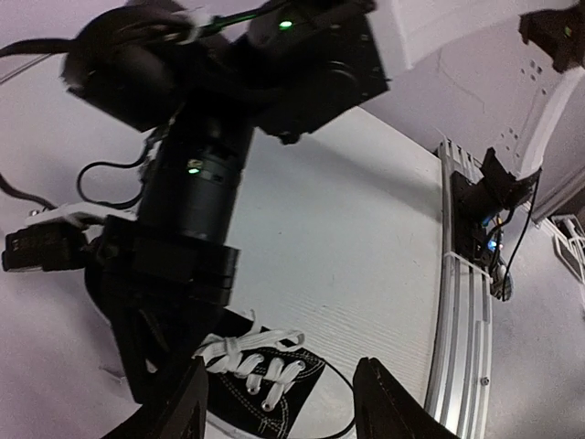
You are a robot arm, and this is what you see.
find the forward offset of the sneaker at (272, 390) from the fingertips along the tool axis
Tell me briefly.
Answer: 6.4cm from the fingertips.
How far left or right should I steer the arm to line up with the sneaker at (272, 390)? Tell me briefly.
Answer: Estimate: 0.9cm left.
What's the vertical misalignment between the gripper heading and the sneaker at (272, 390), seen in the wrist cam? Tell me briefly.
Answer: Should be 11.5cm down.
